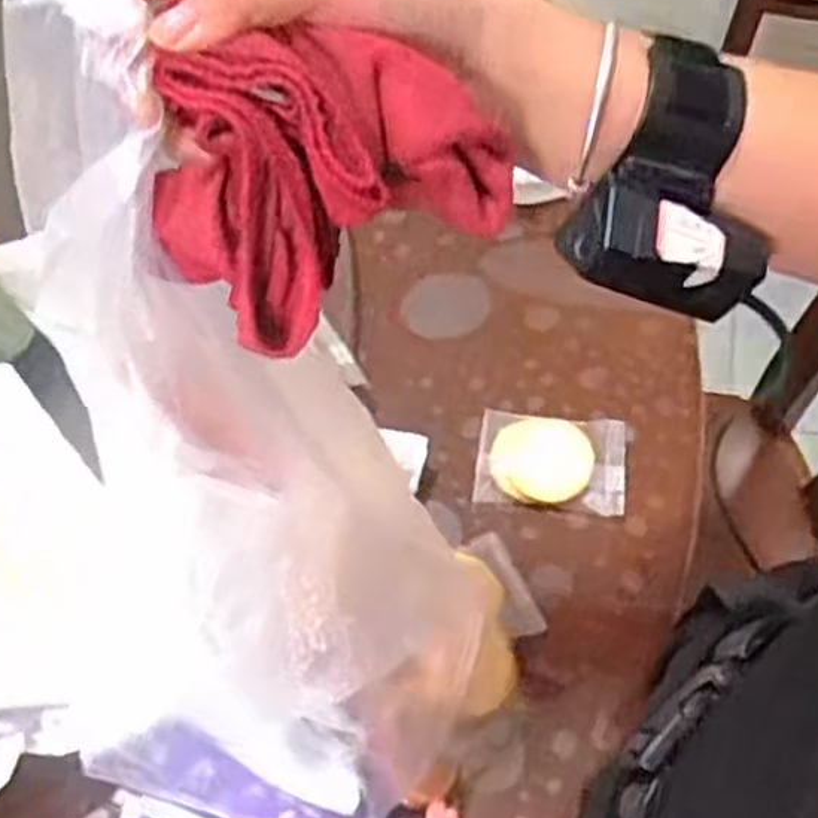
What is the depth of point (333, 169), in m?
0.295
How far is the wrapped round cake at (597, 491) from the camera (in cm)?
70.2
